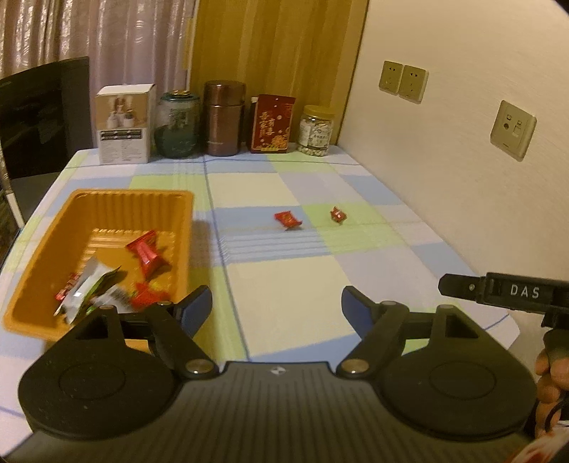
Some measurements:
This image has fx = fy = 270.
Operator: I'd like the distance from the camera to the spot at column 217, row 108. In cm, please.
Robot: 61.1 cm
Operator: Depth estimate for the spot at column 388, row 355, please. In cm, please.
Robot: 6.6 cm
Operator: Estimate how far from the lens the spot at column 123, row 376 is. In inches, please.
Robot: 1.9 in
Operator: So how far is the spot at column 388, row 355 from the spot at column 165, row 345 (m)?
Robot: 0.066 m
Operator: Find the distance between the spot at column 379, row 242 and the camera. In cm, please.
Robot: 47.7 cm
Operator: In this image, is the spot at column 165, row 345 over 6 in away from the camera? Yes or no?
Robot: No
